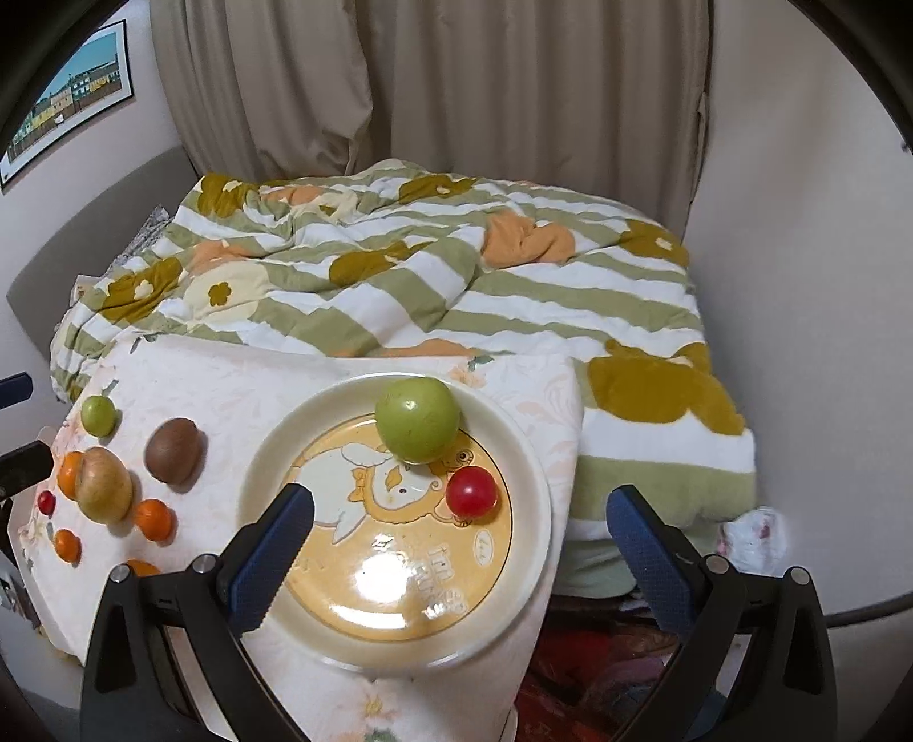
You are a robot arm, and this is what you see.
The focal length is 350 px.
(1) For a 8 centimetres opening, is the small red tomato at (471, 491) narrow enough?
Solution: yep
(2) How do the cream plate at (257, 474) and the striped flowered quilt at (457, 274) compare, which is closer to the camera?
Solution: The cream plate is closer to the camera.
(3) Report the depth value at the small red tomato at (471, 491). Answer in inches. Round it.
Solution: It's about 8 inches away.
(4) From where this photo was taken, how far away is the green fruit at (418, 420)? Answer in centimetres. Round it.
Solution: The camera is 21 centimetres from the green fruit at (418, 420).
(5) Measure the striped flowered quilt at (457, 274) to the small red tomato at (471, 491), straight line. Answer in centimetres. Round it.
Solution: 53 centimetres or so.
